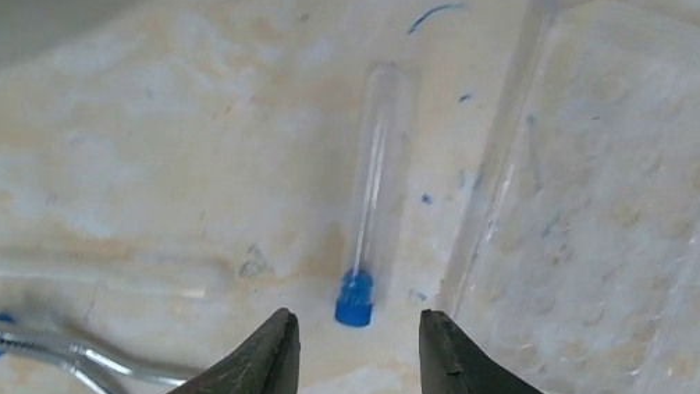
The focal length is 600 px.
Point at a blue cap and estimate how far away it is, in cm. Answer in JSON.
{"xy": [354, 301], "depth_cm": 19.9}
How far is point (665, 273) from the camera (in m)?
0.215
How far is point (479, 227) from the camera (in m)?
0.206
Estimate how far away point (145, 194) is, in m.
0.196
